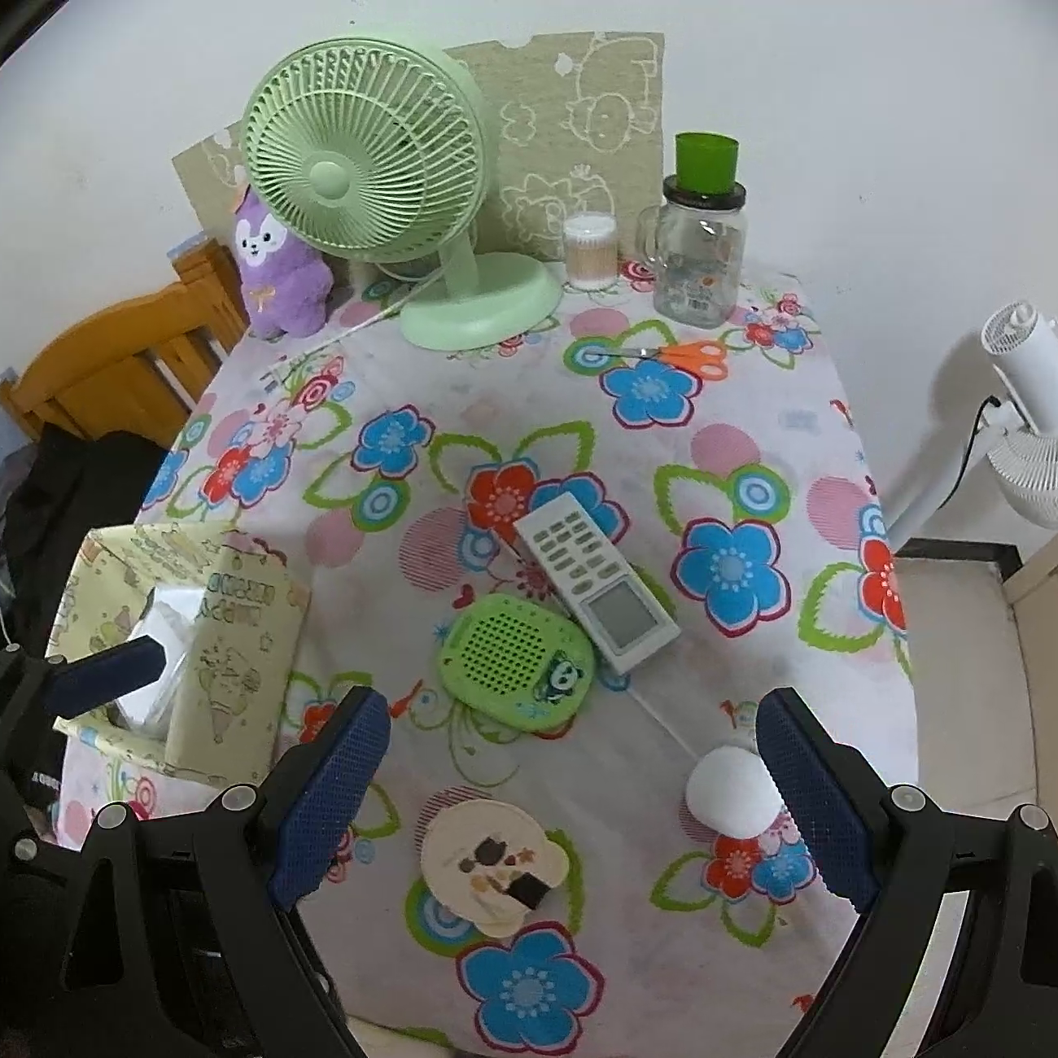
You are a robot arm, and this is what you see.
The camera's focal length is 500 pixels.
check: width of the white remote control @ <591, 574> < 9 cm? yes
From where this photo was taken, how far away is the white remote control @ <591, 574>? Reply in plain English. It's about 30.1 cm away.
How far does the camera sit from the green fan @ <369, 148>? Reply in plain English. The green fan @ <369, 148> sits about 22.7 cm away.
